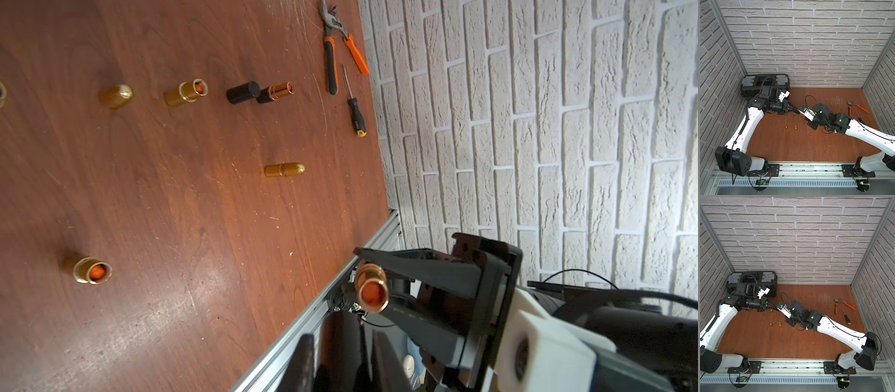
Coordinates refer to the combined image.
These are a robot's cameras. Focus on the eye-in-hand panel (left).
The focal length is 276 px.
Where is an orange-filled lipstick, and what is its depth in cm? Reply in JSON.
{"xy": [371, 291], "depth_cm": 15.0}
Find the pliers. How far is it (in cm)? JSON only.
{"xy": [329, 56], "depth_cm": 57.8}
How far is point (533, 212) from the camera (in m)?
0.689
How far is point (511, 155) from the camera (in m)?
0.678
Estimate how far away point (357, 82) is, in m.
0.688
